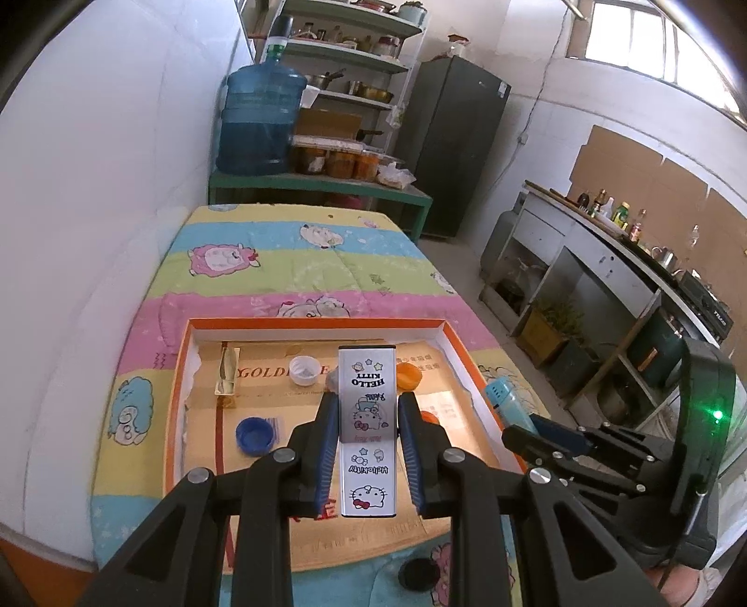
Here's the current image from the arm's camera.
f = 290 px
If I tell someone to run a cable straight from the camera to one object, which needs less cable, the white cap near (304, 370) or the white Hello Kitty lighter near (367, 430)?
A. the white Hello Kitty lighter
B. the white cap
A. the white Hello Kitty lighter
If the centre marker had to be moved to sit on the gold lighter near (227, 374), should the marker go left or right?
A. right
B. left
B. left
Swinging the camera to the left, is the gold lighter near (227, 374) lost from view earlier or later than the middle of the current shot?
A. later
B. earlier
A. later
